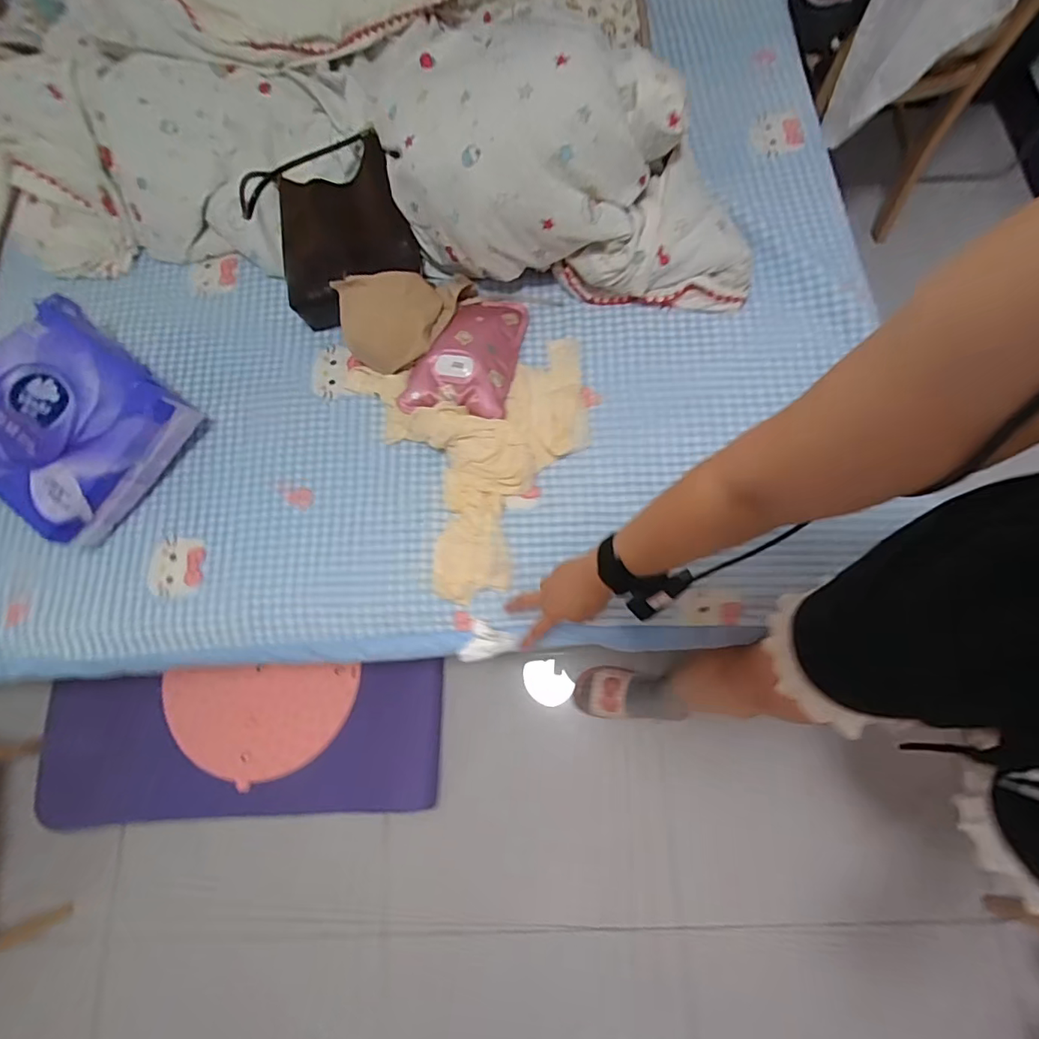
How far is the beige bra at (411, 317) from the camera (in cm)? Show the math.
Edge pixels: (332, 286), (472, 286)
Physical span ≈ 23.4 cm
Span in pixels = 472 - 332 = 140 px
Focal length ≈ 520 px
Depth = focal length * physical span / span in pixels = 520 * 23.4 / 140 = 86.9 cm
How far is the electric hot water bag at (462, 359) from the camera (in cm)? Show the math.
Edge pixels: (399, 407), (525, 308)
Physical span ≈ 26.4 cm
Span in pixels = sqrt((525 - 399)^2 + (407 - 308)^2) = 160 px
Depth = focal length * physical span / span in pixels = 520 * 26.4 / 160 = 85.8 cm
